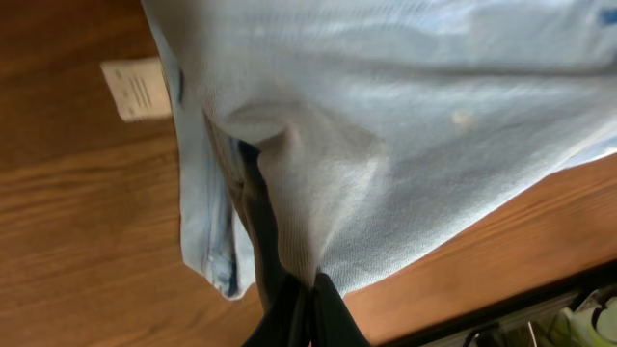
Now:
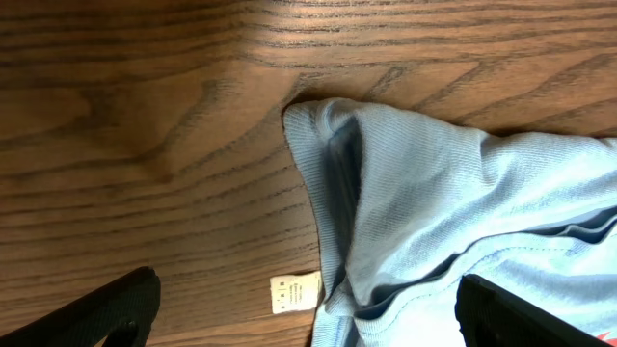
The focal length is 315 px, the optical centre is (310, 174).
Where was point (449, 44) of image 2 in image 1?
out of view
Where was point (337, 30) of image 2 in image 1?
out of view
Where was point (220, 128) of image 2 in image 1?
out of view
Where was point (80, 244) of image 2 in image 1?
out of view
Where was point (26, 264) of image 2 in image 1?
out of view
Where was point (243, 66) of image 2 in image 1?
out of view
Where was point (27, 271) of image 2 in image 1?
out of view
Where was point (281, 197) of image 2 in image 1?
out of view
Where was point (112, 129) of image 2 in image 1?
out of view
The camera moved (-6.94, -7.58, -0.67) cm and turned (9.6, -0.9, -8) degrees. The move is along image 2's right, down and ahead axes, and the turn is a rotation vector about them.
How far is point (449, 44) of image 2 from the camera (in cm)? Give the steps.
In image 1: out of view, so can't triangulate
Depth by eye ~ 10.7 cm
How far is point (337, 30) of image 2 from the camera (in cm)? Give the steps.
In image 1: out of view, so can't triangulate
Depth by eye ~ 9.8 cm
